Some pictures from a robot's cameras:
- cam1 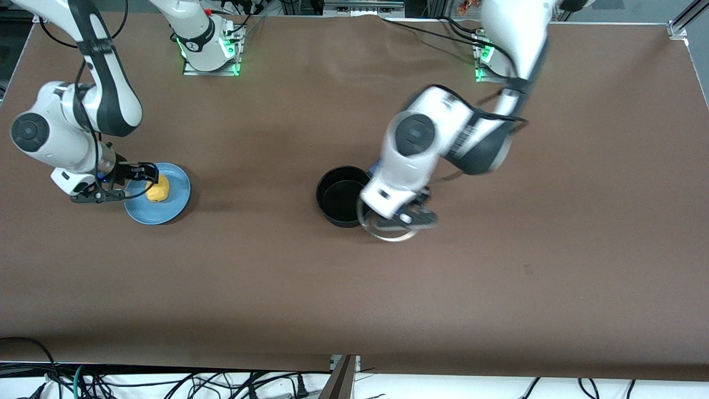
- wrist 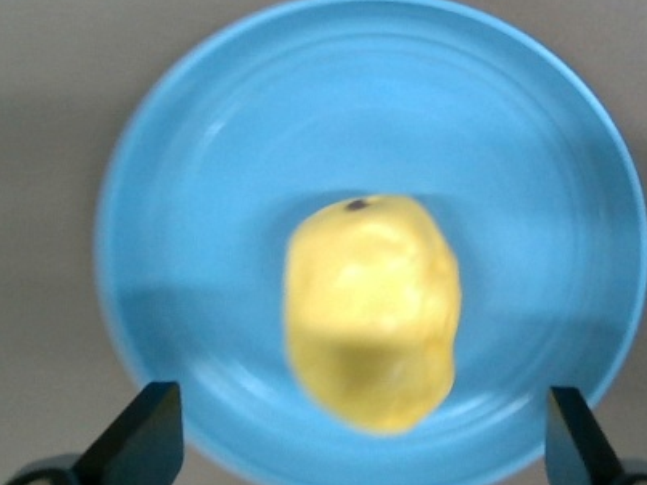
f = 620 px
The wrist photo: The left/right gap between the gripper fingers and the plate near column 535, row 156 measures 6 cm to the right.
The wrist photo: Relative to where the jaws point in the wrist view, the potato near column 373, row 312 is 1 cm up.
